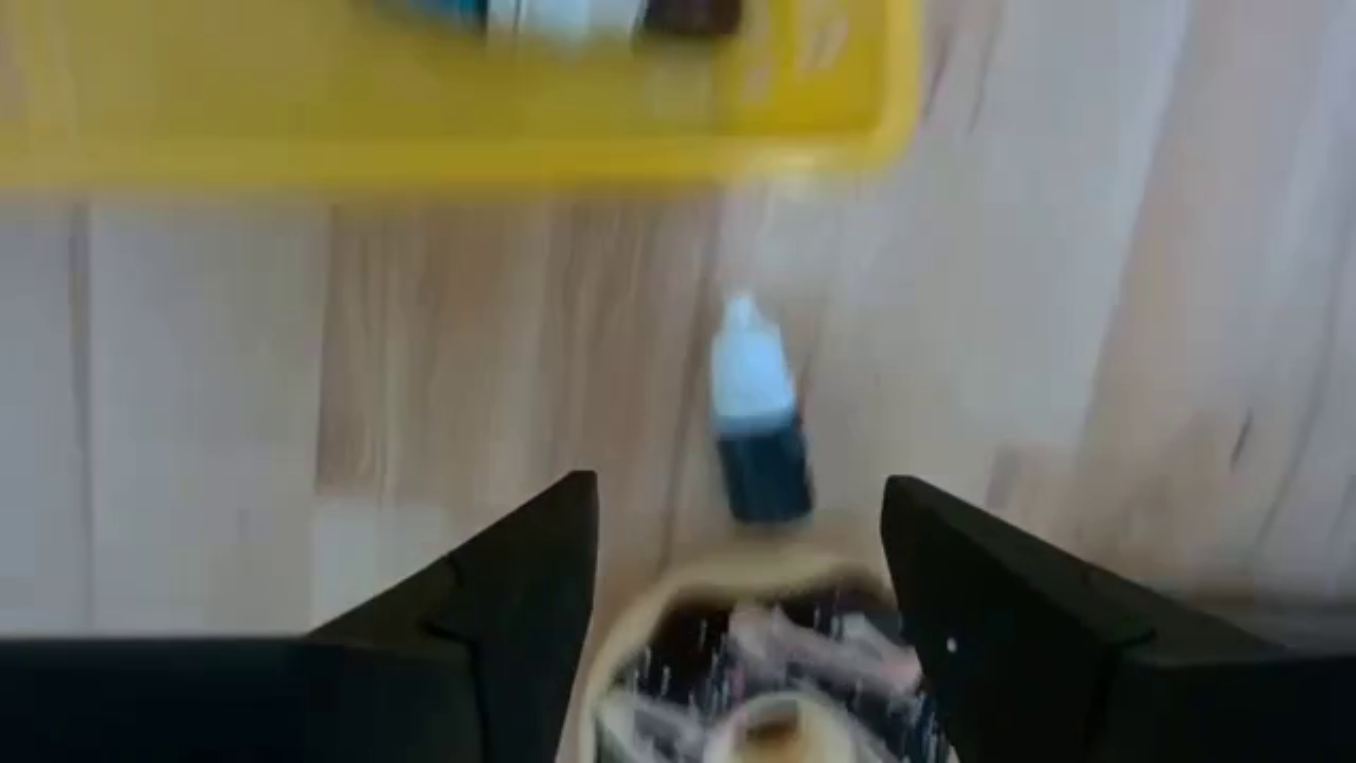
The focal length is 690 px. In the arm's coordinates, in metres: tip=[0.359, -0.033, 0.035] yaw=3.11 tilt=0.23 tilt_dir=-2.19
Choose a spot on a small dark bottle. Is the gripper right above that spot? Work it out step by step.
Small dark bottle: pixel (757, 435)
Where the gripper would land: (697, 433)
Gap right in the image ≈ 0.012 m
Gap up in the image ≈ 0.001 m
Image right, in the arm's axes = (cos(yaw), sin(yaw)) = (cos(3.11), sin(3.11)) = (-1.000, 0.032)
Image up, in the arm's axes = (-sin(yaw), cos(yaw)) = (-0.032, -1.000)
Move = gap right × image right + gap up × image up = 0.012 × (-1.000, 0.032) + 0.001 × (-0.032, -1.000) = (-0.012, -0.001) m
Target = tip + move = (0.359, -0.033) + (-0.012, -0.001) = (0.347, -0.034) m
Distance to move = √((-0.012)² + (-0.001)²) = 0.012 m
Lined up (within 0.02 m)? 0.012 < 0.02, so yes
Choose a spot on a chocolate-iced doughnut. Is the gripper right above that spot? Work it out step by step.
Chocolate-iced doughnut: pixel (742, 683)
Where the gripper would land: (697, 433)
Gap right in the image ≈ 0.004 m
Gap up in the image ≈ -0.045 m
Image right, in the arm's axes = (cos(yaw), sin(yaw)) = (cos(3.11), sin(3.11)) = (-1.000, 0.032)
Image up, in the arm's axes = (-sin(yaw), cos(yaw)) = (-0.032, -1.000)
Move = gap right × image right + gap up × image up = 0.004 × (-1.000, 0.032) + (-0.045) × (-0.032, -1.000) = (-0.003, 0.045) m
Target = tip + move = (0.359, -0.033) + (-0.003, 0.045) = (0.356, 0.012) m
Distance to move = √((-0.003)² + 0.045²) = 0.045 m
Lined up (within 0.02 m)? 0.045 ≥ 0.02, so no
